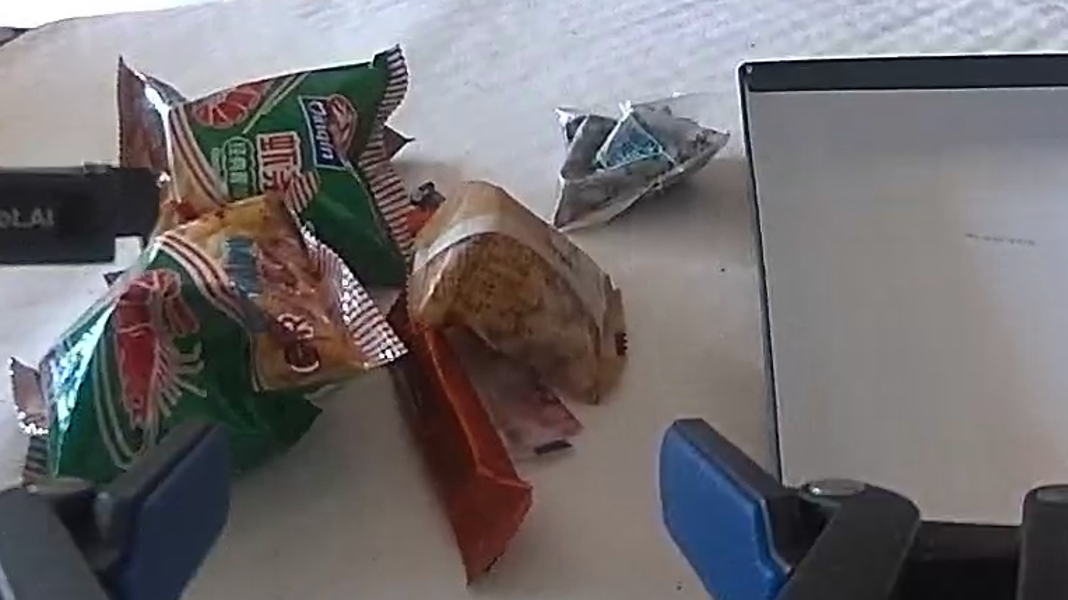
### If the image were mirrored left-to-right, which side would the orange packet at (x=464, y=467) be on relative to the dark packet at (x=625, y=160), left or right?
right

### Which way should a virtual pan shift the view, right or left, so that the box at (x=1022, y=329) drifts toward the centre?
right

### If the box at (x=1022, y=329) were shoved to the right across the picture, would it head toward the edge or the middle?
the edge

